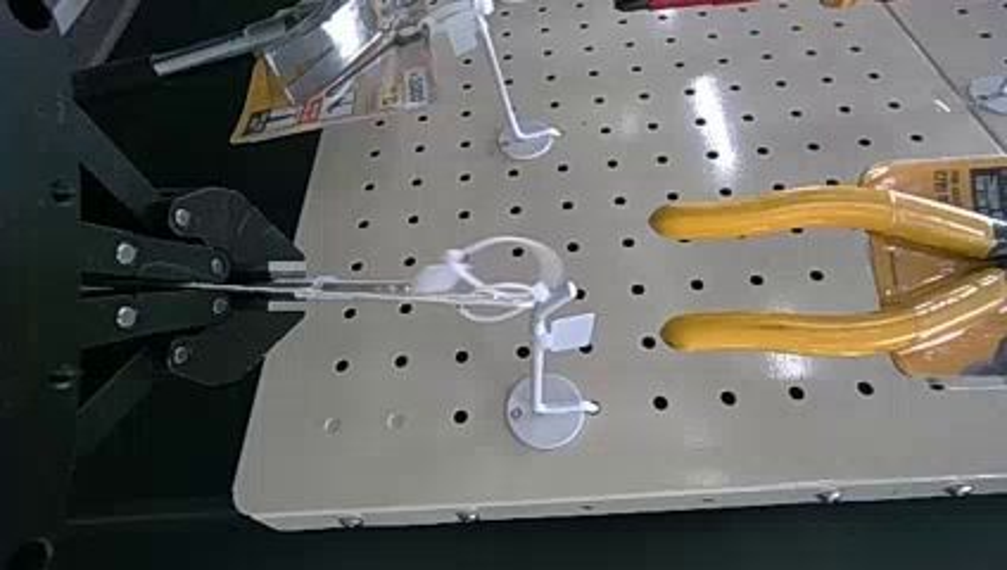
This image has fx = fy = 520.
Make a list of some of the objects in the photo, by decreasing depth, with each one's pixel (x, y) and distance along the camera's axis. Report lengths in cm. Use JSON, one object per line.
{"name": "white pegboard hook", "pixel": [464, 22], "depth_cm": 25.4}
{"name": "metal tool with black handle", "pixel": [309, 48], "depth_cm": 22.4}
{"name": "white pegboard hook", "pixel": [547, 409], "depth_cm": 21.8}
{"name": "yellow handled pliers", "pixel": [927, 317], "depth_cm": 14.7}

